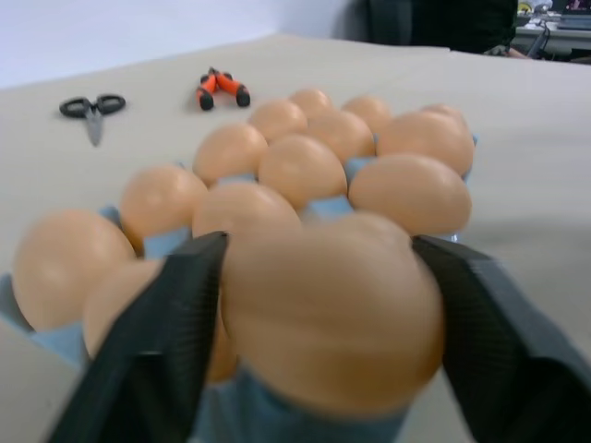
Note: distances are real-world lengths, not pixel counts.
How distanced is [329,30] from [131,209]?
0.943m

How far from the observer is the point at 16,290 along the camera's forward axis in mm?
129

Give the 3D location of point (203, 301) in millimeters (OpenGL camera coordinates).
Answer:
(-19, -16, -75)

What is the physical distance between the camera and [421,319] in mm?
73

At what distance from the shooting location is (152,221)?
0.492 feet

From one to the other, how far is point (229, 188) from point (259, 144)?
0.039 m

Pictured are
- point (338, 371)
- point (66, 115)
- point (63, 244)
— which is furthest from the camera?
point (66, 115)

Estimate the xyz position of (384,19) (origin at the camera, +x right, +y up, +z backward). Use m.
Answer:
(0.256, 0.579, -1.024)

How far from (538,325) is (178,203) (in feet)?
0.431

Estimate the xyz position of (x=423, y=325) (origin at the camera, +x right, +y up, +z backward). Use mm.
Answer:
(26, -20, -73)

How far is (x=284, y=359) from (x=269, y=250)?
0.024 meters

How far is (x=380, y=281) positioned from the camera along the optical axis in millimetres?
74

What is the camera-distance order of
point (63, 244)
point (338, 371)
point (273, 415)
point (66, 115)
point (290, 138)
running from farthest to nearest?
point (66, 115) > point (290, 138) > point (63, 244) > point (273, 415) > point (338, 371)

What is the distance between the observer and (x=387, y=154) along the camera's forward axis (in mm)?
189

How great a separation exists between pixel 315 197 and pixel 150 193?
7.1 centimetres

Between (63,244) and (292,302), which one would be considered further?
(63,244)

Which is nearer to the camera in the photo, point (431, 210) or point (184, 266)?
point (184, 266)

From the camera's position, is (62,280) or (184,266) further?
(62,280)

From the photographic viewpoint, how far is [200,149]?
0.619 ft

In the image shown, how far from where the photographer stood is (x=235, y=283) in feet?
0.281

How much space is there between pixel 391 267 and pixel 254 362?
0.036 meters

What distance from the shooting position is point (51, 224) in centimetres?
13.5

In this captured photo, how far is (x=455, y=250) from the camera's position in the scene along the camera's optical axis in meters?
0.081
